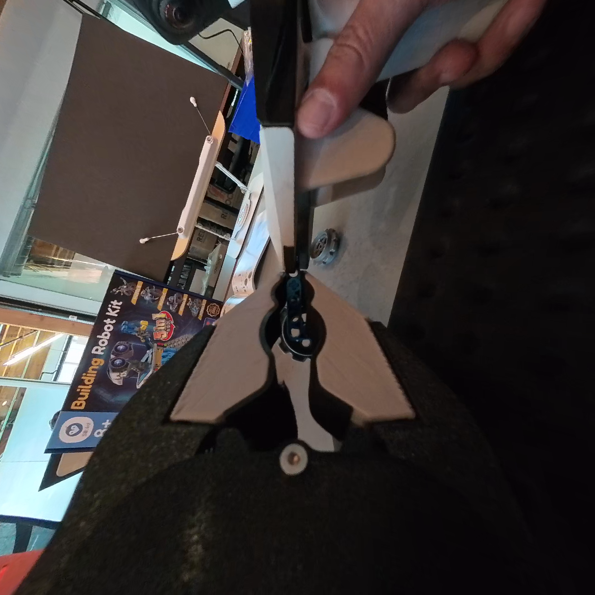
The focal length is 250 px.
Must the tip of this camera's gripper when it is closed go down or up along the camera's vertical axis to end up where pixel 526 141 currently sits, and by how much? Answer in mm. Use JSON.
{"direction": "up", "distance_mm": 52}

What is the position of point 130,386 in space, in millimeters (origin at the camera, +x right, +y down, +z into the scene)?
(-324, 174, 486)

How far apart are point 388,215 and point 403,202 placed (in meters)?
0.014

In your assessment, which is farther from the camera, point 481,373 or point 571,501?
point 481,373

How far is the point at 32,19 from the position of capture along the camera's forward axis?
9.100ft

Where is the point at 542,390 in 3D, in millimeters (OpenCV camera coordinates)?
(79, 30, 81)

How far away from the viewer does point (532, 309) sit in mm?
89

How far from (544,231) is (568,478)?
80mm

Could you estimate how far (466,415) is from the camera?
64mm

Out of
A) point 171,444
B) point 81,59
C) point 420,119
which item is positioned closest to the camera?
point 171,444

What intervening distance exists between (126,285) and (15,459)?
14.930 feet

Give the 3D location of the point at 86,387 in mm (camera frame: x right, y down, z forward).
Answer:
(-378, 161, 447)

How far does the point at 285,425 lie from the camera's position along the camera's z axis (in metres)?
0.223

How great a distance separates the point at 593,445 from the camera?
69mm

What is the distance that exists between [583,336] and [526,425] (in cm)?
3.3

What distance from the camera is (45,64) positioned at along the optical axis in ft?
9.353

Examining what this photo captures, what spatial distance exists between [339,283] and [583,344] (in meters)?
0.161

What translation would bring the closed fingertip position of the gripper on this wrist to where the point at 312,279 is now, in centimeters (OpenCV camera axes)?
(0.7, 0.6, -3.0)

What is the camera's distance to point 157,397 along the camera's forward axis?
68 millimetres

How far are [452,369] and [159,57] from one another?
0.713 meters

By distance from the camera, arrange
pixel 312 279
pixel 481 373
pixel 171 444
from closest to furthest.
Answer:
pixel 171 444 → pixel 481 373 → pixel 312 279

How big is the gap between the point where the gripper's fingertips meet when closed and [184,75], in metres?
0.591

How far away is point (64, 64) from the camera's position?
115.56 inches

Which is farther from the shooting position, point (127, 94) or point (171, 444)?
point (127, 94)

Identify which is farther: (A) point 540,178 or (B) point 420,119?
(B) point 420,119

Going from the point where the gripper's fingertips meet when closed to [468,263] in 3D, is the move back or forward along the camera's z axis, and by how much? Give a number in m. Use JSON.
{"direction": "back", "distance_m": 0.040}

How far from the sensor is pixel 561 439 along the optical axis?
0.243 ft
